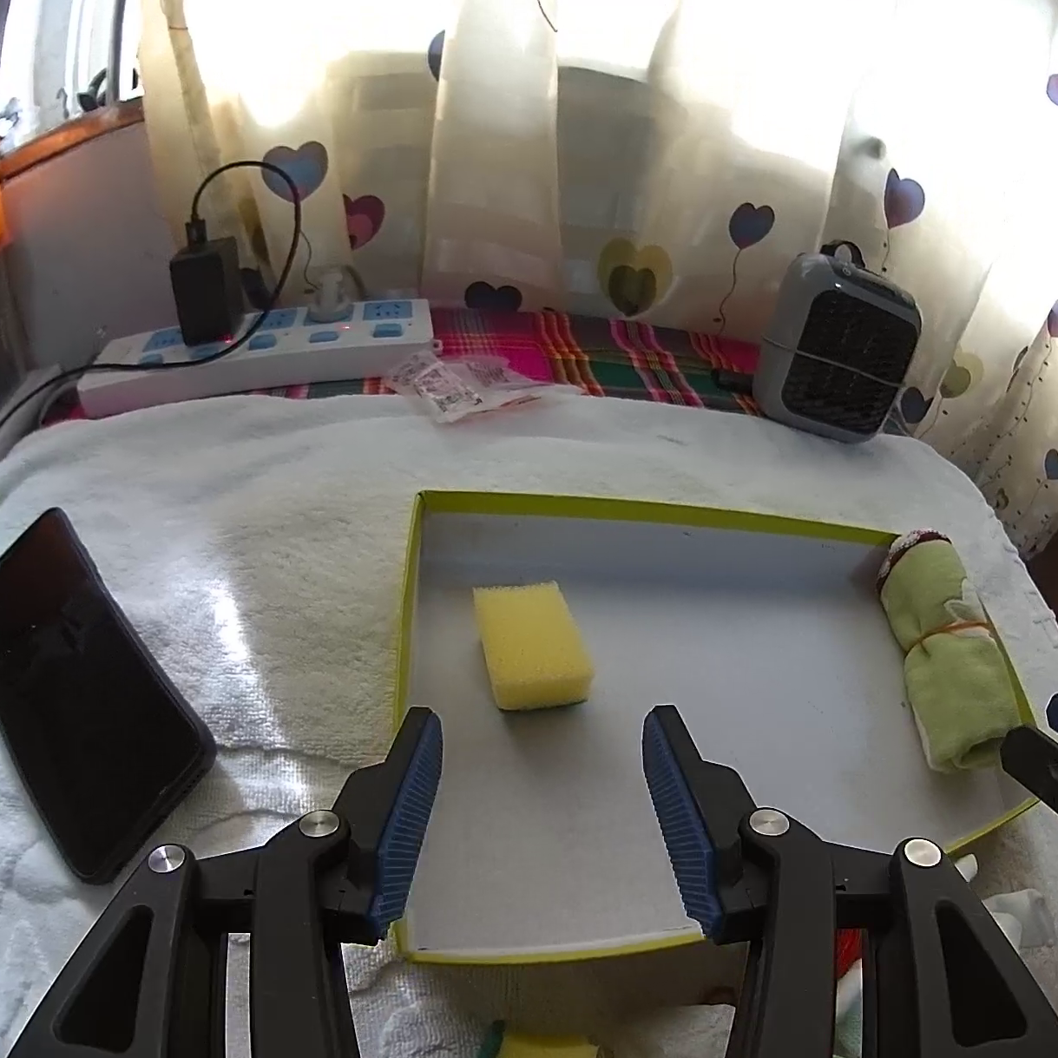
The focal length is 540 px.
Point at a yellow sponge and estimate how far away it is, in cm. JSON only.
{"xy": [533, 648], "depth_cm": 15.5}
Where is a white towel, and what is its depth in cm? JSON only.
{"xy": [244, 527], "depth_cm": 20.0}
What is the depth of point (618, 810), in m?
0.156
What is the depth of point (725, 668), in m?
0.196
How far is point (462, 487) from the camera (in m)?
0.238
